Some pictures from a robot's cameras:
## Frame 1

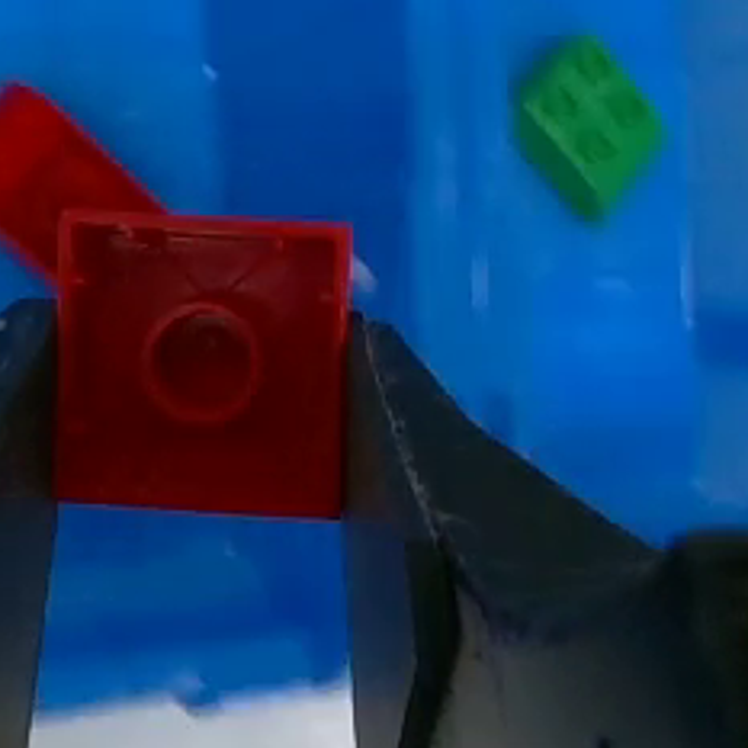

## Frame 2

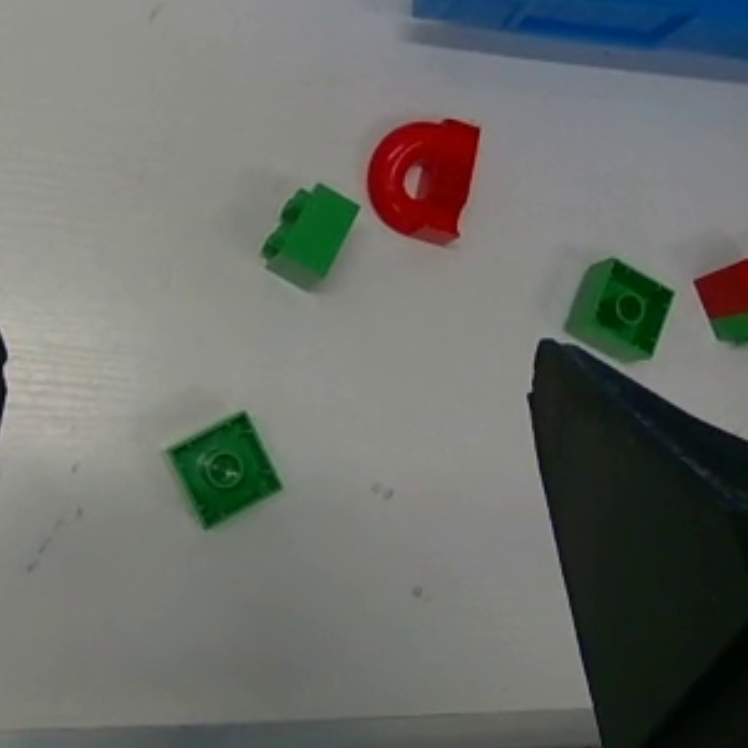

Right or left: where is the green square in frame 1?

right

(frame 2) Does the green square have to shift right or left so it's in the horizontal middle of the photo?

right

